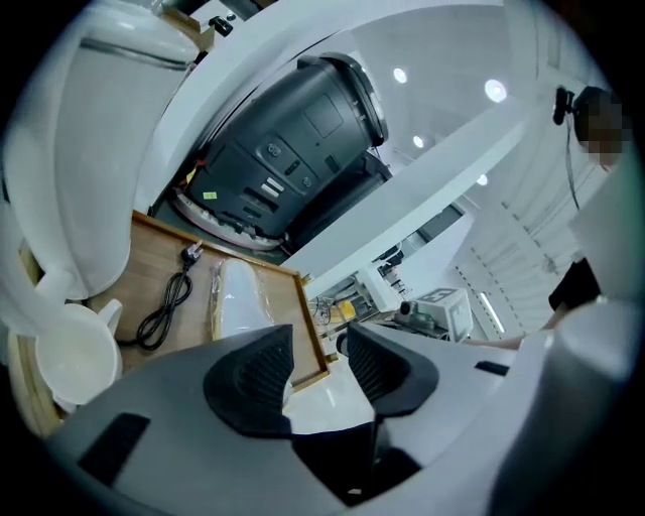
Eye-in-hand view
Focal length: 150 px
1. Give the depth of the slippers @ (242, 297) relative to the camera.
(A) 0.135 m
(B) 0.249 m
B
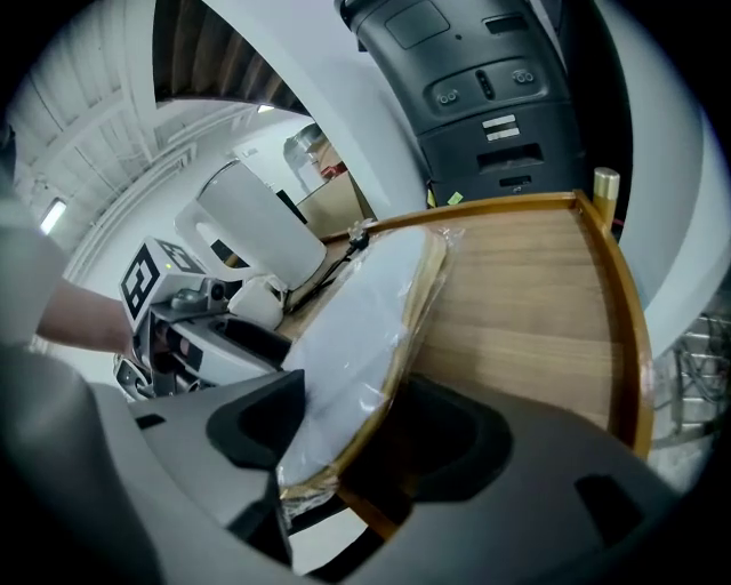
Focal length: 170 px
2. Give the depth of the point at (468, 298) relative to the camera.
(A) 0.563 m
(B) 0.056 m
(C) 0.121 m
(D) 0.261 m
C
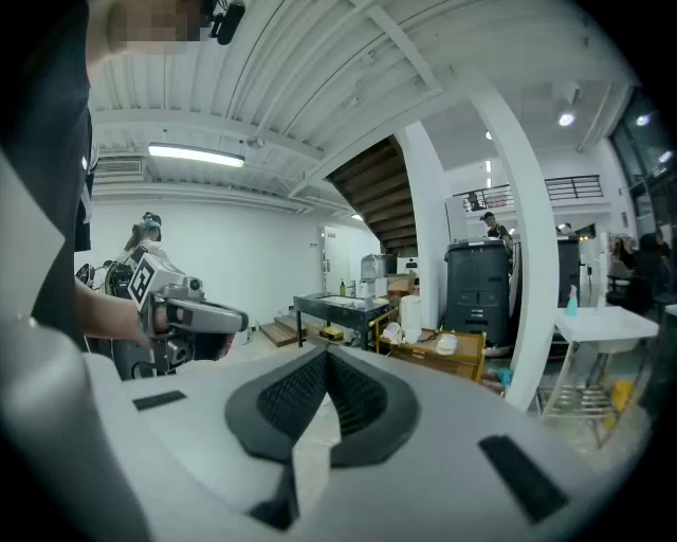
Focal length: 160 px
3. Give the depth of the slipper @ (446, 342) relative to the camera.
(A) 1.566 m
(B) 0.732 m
B
